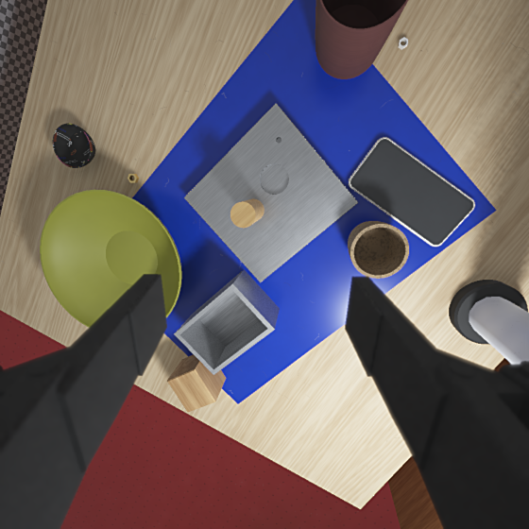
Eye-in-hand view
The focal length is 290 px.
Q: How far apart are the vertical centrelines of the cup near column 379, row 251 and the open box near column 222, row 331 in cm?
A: 23.0
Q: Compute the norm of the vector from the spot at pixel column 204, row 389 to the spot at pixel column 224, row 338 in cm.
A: 8.1
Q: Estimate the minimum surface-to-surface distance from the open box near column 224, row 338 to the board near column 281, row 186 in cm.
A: 1.1
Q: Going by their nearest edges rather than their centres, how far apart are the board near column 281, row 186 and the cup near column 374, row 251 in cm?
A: 2.4
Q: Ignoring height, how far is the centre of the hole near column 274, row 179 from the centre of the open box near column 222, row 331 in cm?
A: 21.3
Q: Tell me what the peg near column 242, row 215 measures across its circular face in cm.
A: 3.0
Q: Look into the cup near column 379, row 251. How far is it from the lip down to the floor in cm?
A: 5.8
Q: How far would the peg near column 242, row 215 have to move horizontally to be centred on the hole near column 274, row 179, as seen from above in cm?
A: 5.0
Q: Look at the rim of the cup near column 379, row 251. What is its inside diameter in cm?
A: 6.0
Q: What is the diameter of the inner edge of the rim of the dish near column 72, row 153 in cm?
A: 5.7
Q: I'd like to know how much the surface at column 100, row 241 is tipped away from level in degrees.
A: 30
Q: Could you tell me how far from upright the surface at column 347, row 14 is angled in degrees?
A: 90
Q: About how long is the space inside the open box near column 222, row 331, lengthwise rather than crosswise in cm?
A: 10.7
